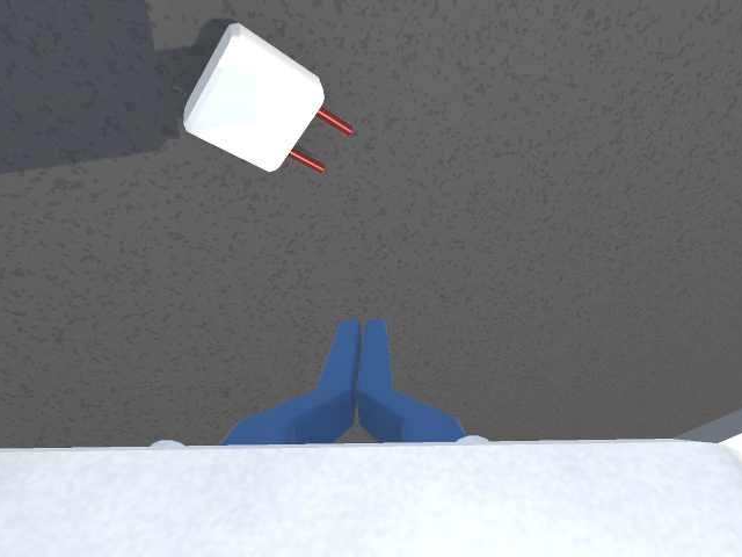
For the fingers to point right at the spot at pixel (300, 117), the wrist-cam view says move up.
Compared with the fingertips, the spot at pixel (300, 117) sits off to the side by 2.6 cm to the left.
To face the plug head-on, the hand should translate 3.8 cm to the left and 3.8 cm up.
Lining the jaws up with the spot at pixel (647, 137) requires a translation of 13.2 cm to the right and 0.9 cm up.
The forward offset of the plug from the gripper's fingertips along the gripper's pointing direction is 7.5 cm.
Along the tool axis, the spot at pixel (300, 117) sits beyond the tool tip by 8.0 cm.
